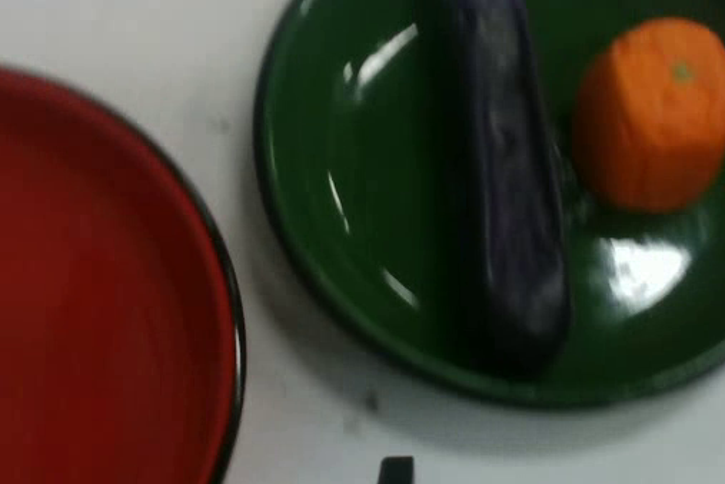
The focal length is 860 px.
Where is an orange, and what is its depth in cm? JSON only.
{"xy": [657, 113], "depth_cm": 31.1}
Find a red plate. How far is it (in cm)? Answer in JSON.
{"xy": [102, 388], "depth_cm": 32.2}
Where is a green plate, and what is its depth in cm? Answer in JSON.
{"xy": [343, 201], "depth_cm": 34.3}
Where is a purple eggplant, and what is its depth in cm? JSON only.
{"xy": [505, 186], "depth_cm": 31.3}
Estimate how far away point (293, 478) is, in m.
0.32
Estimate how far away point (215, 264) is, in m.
0.30
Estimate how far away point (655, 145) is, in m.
0.31
